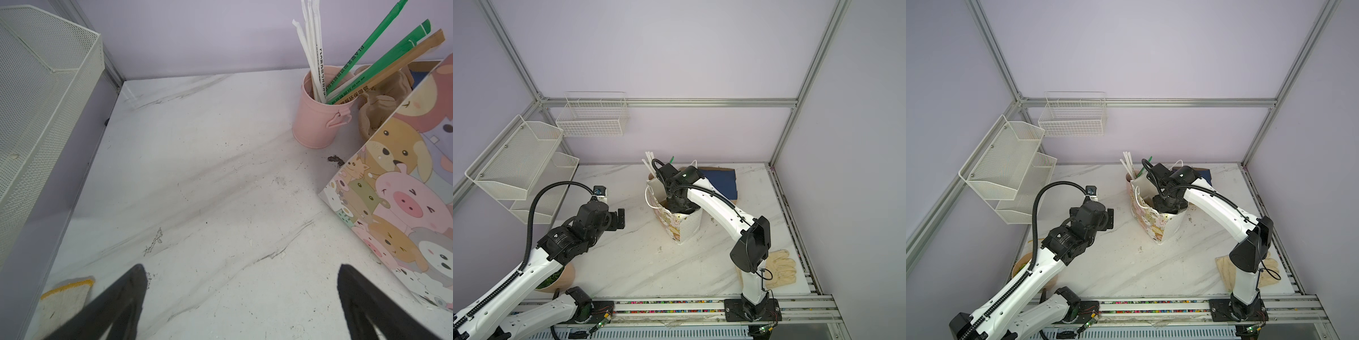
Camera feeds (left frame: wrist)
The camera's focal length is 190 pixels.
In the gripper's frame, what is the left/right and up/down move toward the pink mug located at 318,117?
Right by 5.3 inches and up by 0.4 inches
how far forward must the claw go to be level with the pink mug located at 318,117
10.7 inches
